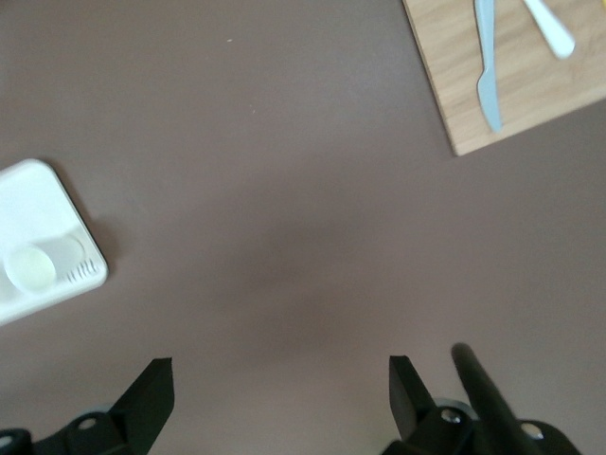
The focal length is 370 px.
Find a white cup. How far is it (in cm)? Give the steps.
Pixel: (34, 265)
Edge pixels: (40, 242), (49, 288)
Size in pixels = sqrt((49 - 40)^2 + (288 - 242)^2) = 47 px
True size: about 7.0 cm
Distance from the camera = focal length * true size / size in pixels = 370 * 7.0 / 47 = 55.1 cm
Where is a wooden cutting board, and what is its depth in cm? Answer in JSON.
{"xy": [542, 87], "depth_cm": 47.5}
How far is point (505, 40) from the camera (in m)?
0.464
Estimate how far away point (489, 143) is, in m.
0.498
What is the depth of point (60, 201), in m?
0.578
